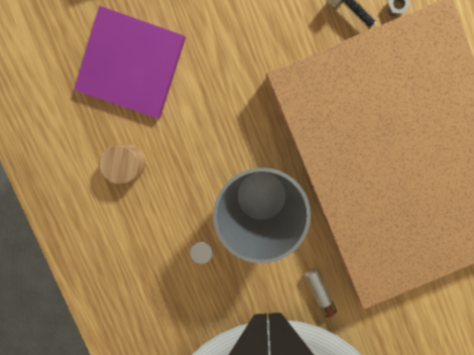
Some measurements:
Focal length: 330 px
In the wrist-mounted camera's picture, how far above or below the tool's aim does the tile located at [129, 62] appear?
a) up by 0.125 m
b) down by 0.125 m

a)

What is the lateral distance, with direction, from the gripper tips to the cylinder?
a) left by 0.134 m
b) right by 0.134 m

a)

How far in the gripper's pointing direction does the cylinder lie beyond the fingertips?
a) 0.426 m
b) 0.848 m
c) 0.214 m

c)

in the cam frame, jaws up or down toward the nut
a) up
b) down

a)

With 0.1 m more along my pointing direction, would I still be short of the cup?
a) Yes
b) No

a)

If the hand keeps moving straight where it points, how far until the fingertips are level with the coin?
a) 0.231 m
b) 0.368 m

a)

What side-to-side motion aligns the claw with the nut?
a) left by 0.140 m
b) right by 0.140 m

b)

